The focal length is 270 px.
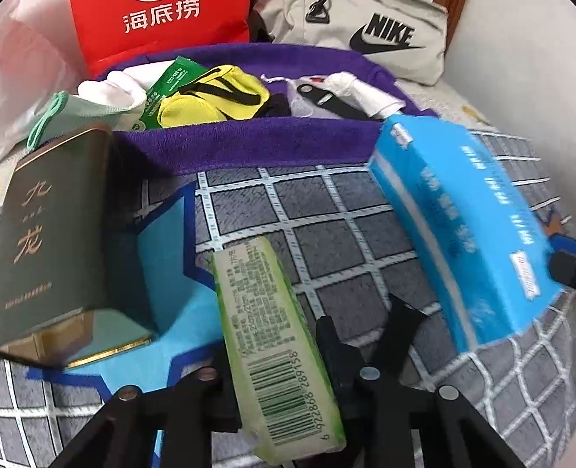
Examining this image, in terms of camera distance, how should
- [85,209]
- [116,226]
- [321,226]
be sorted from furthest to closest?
[321,226], [116,226], [85,209]

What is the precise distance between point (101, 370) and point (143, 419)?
76mm

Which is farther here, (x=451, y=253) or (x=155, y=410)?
(x=451, y=253)

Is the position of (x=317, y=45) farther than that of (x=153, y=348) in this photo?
Yes

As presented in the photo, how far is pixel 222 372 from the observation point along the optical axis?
0.258ft

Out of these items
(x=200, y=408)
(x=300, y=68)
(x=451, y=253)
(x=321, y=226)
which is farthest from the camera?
(x=300, y=68)

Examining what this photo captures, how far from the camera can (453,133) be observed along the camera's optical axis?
0.153m

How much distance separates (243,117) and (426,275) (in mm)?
179

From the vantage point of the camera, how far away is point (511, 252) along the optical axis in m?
0.103

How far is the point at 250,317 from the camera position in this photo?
8.1 cm

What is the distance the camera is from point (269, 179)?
0.595ft

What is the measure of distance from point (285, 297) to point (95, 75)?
0.385 m

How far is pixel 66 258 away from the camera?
72mm

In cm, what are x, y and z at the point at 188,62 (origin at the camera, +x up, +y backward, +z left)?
(17.6, -21.3, 9.9)

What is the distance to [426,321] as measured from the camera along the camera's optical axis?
13.9cm

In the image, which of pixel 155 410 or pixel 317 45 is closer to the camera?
pixel 155 410

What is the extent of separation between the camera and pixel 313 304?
13.9cm

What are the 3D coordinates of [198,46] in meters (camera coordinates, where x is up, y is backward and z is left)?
(0.240, -0.260, 0.111)

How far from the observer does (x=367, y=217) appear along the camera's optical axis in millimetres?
177

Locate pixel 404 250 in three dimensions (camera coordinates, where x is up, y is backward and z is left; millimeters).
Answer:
(-10, -166, -78)

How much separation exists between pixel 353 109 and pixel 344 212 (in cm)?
12.7

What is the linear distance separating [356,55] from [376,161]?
0.715ft

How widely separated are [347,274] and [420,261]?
5.6cm
